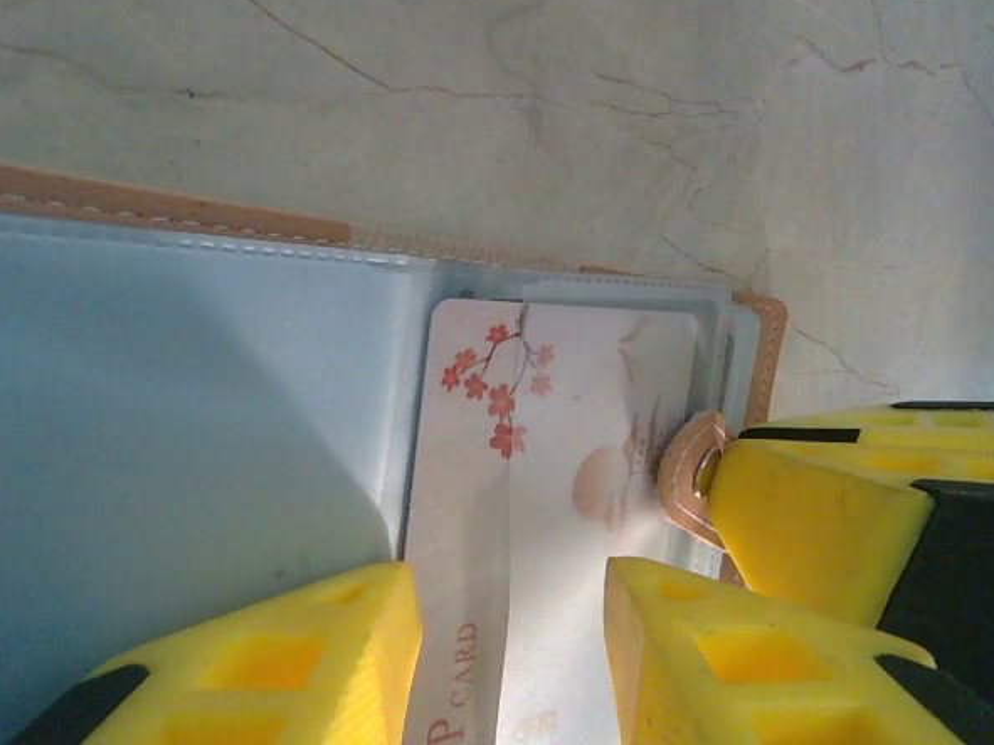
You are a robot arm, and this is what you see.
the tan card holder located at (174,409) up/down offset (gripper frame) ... 0.03 meters up.
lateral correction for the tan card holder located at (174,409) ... Left.
